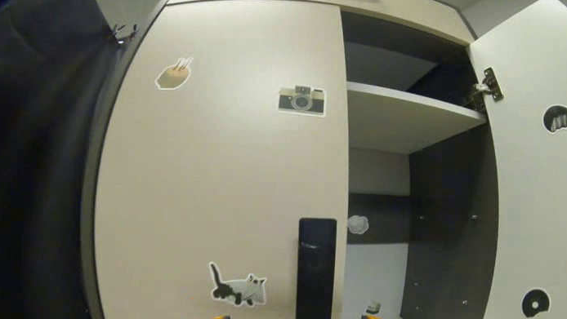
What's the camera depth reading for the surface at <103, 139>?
Estimated at 23.1 centimeters.

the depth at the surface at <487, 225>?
It's 28.0 centimeters away.

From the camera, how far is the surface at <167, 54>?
Depth: 26.6 centimeters.

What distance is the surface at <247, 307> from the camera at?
Approximately 20.1 centimeters.

